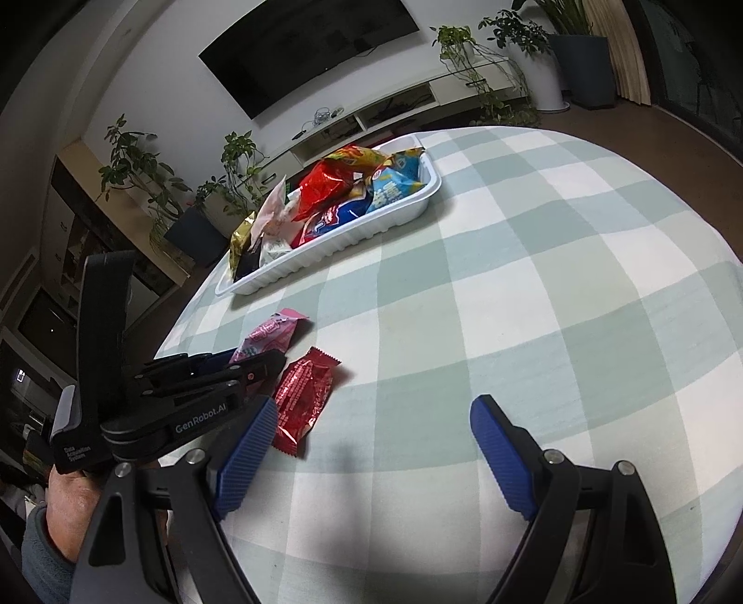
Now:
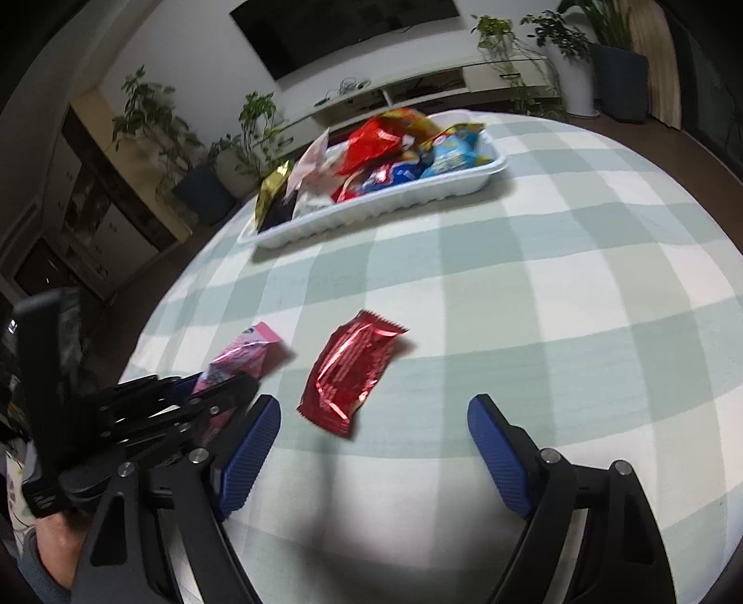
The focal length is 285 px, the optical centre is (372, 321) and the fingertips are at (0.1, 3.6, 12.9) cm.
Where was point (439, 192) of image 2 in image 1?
[380, 225]
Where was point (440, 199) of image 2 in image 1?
[384, 231]
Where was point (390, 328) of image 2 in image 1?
[329, 361]
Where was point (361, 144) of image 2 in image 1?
[311, 189]
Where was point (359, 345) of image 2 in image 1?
[303, 379]
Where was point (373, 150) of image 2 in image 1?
[321, 193]
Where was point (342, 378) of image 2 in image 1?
[292, 407]
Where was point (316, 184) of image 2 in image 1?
[277, 232]
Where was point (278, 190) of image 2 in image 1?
[246, 240]
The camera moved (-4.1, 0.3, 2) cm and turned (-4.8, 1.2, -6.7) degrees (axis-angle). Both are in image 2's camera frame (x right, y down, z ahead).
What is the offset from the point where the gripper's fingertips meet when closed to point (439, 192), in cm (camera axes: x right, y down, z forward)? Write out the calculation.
Same point in image 1: (380, 225)
Lens distortion: too large to triangulate
Depth ≈ 20.1 cm
Right of the camera ≈ 5.2 cm
Down from the camera ≈ -10.1 cm
Offset = (right, down, depth) − fingertips = (5.2, -10.1, 20.1) − (0.1, 3.6, 12.9) = (5.1, -13.7, 7.2) cm
Between the fingers? no
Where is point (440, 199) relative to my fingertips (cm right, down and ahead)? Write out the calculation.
Same point in image 1: (384, 231)
Lens distortion: too large to triangulate
Depth ≈ 21.4 cm
Right of the camera ≈ 5.6 cm
Down from the camera ≈ -10.0 cm
Offset = (right, down, depth) − fingertips = (5.6, -10.0, 21.4) − (0.1, 3.6, 12.9) = (5.5, -13.6, 8.5) cm
Between the fingers? no
